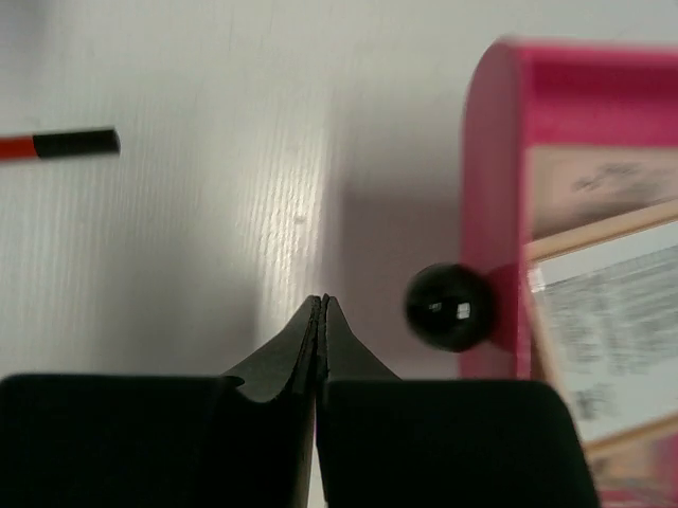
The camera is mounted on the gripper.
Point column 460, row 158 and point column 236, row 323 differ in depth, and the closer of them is point column 236, row 323.
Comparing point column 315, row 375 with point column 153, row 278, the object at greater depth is point column 153, row 278.
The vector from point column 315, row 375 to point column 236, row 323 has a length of 177mm.
